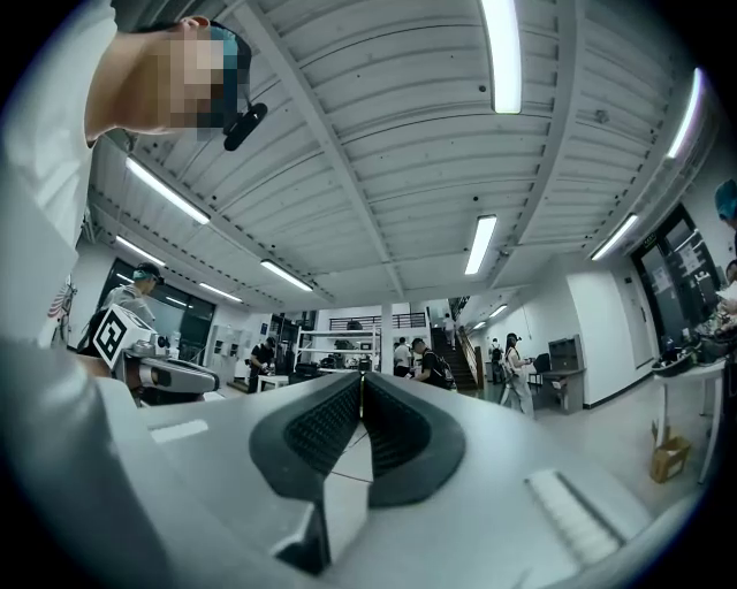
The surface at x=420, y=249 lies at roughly 2.82 m from the camera.
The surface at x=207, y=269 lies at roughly 3.46 m from the camera.
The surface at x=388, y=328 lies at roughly 4.16 m from the camera.
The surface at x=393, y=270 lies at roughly 3.21 m from the camera.
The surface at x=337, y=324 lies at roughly 5.05 m from the camera.
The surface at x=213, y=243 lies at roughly 2.61 m from the camera.
